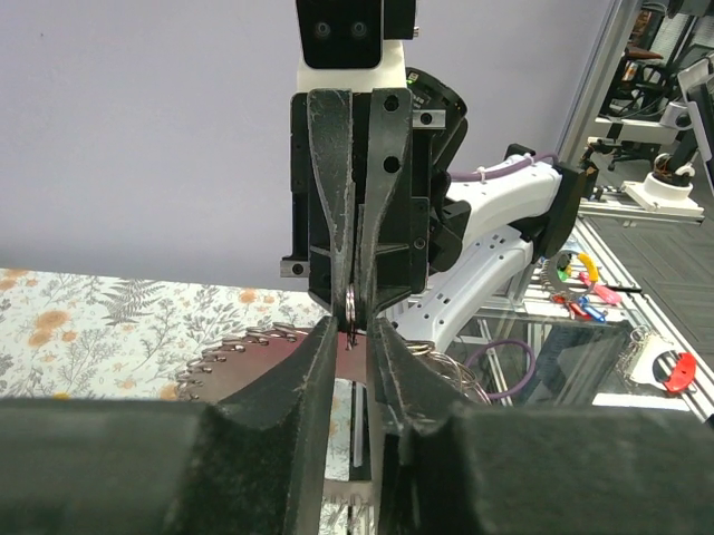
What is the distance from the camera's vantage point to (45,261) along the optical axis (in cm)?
81.1

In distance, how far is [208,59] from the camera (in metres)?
0.62

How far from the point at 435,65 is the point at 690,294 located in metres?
2.50

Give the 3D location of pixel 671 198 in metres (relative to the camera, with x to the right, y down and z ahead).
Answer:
(0.847, -0.203, 1.167)

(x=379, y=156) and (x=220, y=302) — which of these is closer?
(x=379, y=156)

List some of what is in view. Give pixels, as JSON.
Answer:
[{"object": "keyring", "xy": [353, 305]}]

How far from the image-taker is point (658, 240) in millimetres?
2885

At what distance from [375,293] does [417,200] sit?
0.06m

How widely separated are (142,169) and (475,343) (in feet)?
2.04

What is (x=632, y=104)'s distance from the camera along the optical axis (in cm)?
420.9

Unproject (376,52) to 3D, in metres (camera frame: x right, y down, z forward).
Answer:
(0.008, -0.111, 0.217)

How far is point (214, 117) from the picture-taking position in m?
0.66

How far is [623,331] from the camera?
2.579 ft

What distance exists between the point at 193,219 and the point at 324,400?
0.73 meters

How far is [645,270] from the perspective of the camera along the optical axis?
255.4cm

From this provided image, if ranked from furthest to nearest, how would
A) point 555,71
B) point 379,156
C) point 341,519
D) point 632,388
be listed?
point 632,388
point 555,71
point 341,519
point 379,156

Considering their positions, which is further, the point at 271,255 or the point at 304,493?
the point at 271,255

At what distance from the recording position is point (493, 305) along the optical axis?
81.2cm
